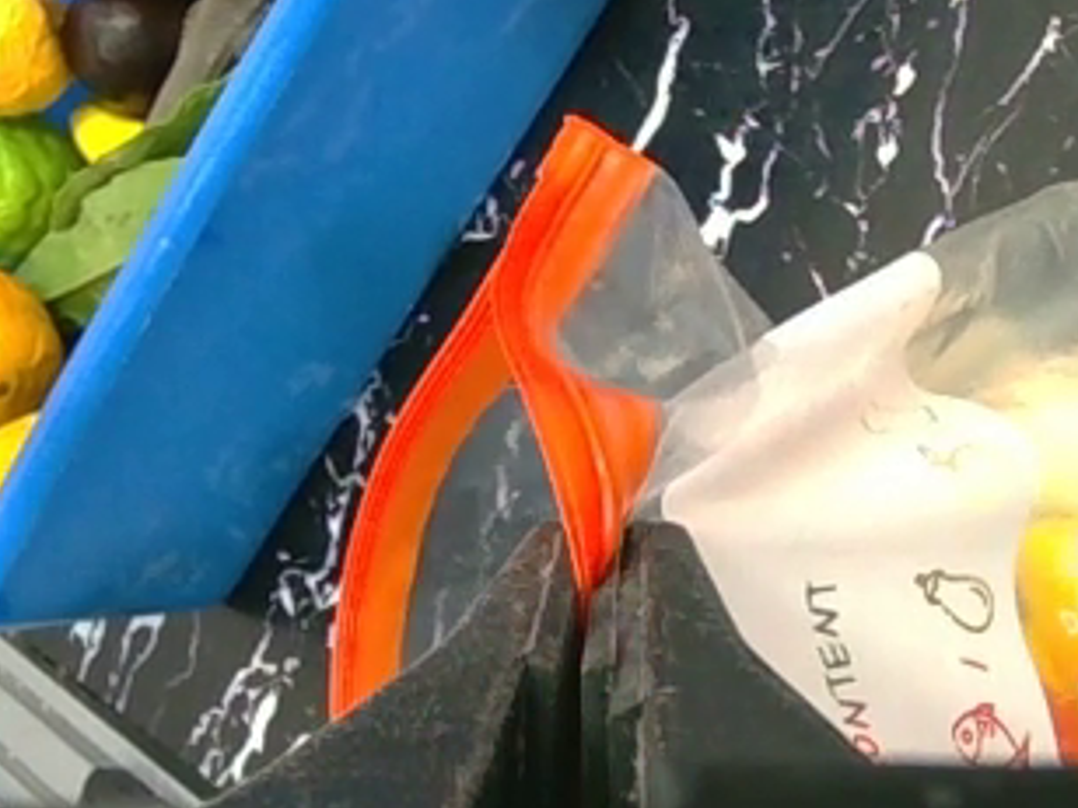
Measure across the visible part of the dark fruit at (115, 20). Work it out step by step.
Physical span: about 4.7 cm
Opposite edges: (71, 2), (175, 45)
Apparent span = sqrt((175 - 71)^2 + (45 - 2)^2) = 113 px
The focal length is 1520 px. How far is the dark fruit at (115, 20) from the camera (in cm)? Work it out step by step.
Depth = focal length * physical span / apparent span = 1520 * 4.7 / 113 = 63.2 cm
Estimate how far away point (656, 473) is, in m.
0.156
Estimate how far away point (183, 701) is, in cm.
59.8
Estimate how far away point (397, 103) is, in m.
0.473
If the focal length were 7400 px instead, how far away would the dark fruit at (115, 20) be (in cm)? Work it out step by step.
Depth = focal length * physical span / apparent span = 7400 * 4.7 / 113 = 307.8 cm
